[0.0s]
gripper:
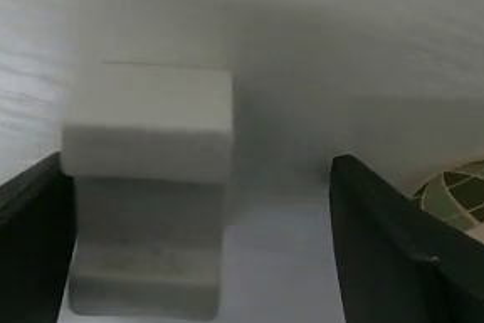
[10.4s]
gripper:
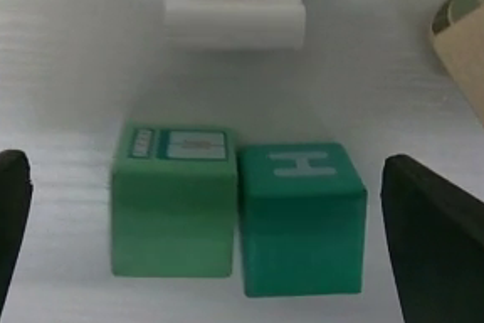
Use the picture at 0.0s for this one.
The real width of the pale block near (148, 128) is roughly 1.2 in.
